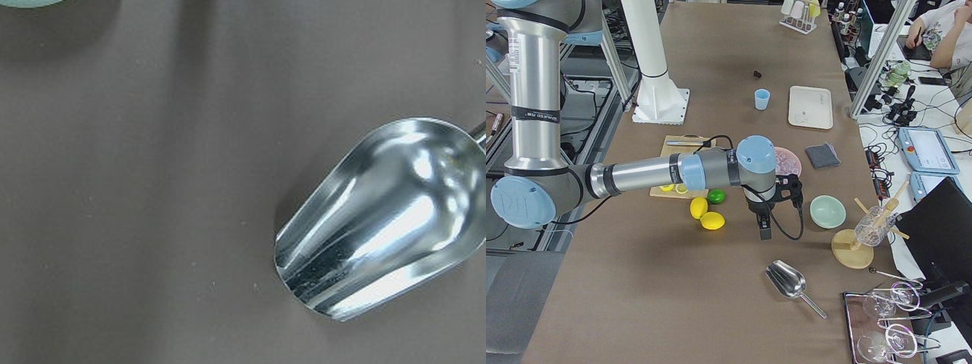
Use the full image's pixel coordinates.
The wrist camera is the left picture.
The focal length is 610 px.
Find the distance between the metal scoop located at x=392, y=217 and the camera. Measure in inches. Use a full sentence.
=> The metal scoop located at x=392, y=217 lies at roughly 15.9 inches from the camera.
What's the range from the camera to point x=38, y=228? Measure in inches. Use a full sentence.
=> Point x=38, y=228 is at a depth of 16.1 inches.
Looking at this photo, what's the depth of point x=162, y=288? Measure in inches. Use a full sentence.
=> Point x=162, y=288 has a depth from the camera of 16.1 inches.
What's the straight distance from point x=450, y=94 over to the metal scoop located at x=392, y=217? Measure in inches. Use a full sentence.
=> The Euclidean distance from point x=450, y=94 to the metal scoop located at x=392, y=217 measures 4.1 inches.
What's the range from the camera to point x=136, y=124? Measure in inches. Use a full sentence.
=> The depth of point x=136, y=124 is 16.6 inches.
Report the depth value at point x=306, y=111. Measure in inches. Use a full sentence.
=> Looking through the camera, point x=306, y=111 is about 17.0 inches away.
